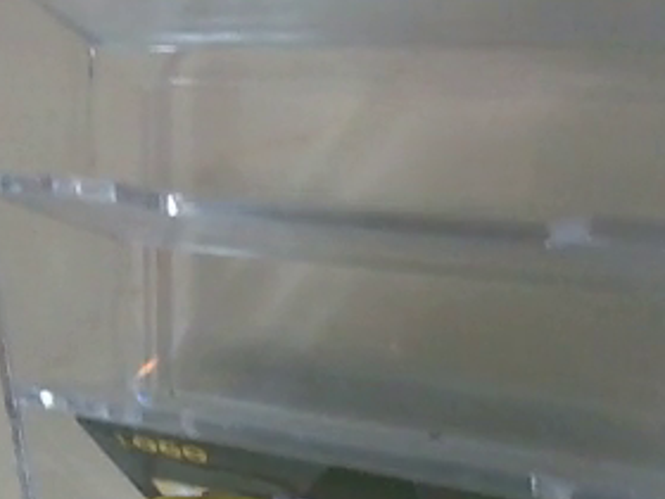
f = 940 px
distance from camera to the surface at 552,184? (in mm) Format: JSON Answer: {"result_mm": 157}
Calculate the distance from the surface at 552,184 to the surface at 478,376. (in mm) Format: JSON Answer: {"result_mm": 35}
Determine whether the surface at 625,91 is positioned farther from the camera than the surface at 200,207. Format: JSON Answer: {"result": false}
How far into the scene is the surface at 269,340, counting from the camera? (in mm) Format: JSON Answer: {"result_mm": 177}
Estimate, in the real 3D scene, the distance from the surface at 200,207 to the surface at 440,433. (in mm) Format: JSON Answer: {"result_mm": 59}
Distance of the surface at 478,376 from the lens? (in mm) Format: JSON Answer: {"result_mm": 167}
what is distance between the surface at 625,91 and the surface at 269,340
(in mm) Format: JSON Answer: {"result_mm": 75}
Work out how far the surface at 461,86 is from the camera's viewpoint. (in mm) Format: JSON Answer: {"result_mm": 157}
